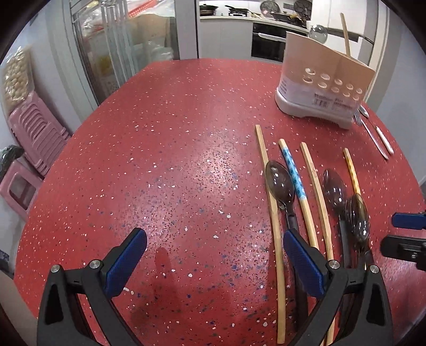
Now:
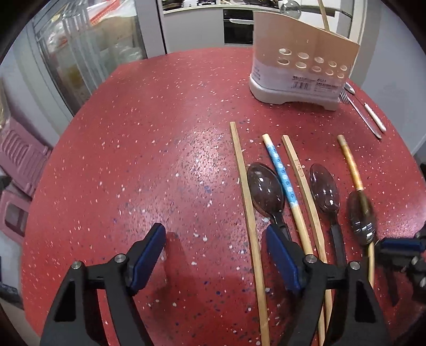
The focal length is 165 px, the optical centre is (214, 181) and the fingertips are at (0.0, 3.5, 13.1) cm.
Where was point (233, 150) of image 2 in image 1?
[258, 148]
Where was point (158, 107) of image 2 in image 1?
[192, 103]
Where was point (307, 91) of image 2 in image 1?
[325, 109]
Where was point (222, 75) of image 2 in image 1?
[251, 85]
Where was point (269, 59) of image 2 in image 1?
[296, 76]
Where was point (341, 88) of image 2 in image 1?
[355, 109]
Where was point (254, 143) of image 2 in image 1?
[276, 145]
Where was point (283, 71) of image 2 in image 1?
[306, 88]
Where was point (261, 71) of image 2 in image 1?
[288, 86]
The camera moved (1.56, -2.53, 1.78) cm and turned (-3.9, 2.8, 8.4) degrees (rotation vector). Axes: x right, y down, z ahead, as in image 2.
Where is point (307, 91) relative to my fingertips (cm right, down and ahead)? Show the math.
Match in image 1: (325, 109)
Lens distortion: too large to triangulate
Estimated depth ≈ 17.9 cm
Right of the camera ≈ 13.1 cm
Down from the camera ≈ -12.7 cm
From the fingertips = (right, down, depth) - fingertips = (13.1, -12.7, 17.9) - (0.0, 3.5, 13.1) = (13.1, -16.2, 4.8) cm
Between the fingers? no
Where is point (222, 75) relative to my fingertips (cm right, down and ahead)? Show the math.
Match in image 1: (251, 85)
Lens distortion: too large to triangulate
Estimated depth ≈ 25.9 cm
Right of the camera ≈ 1.4 cm
Down from the camera ≈ -19.8 cm
From the fingertips = (right, down, depth) - fingertips = (1.4, -19.8, 25.9) - (0.0, 3.5, 13.1) = (1.4, -23.3, 12.8) cm
Between the fingers? no
